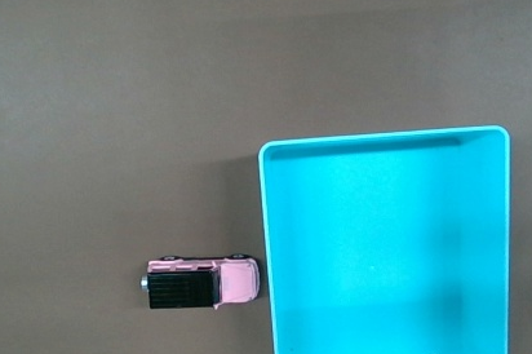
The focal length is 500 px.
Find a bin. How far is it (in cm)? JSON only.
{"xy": [381, 137], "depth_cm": 48.9}
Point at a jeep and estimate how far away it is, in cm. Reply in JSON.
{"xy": [200, 284], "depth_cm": 55.1}
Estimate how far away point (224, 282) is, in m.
0.57
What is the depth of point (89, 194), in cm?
58.2
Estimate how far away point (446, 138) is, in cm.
57.1
